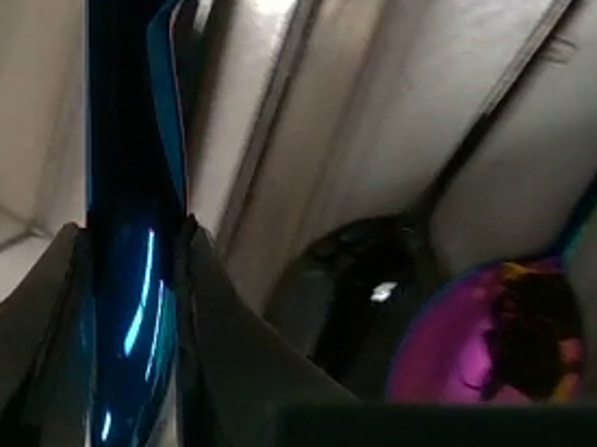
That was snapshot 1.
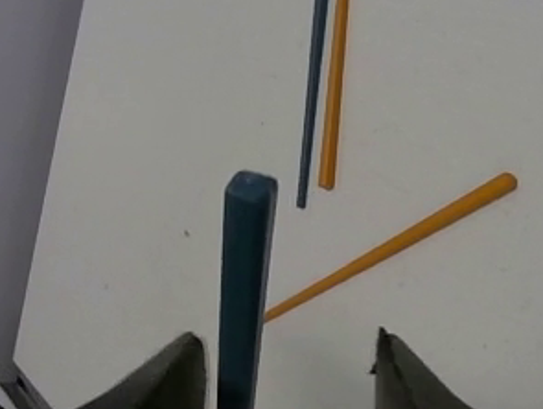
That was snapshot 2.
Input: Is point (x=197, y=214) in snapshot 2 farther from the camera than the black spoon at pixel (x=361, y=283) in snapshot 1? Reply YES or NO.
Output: YES.
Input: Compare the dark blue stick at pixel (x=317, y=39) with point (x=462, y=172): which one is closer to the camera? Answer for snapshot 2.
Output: Point (x=462, y=172).
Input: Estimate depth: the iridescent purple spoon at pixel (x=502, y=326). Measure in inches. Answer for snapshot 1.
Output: 7.8 inches.
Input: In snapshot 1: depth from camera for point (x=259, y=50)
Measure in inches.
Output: 8.5 inches.
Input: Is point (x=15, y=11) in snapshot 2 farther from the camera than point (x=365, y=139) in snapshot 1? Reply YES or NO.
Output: YES.
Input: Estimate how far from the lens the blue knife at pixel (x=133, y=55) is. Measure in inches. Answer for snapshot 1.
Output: 4.8 inches.
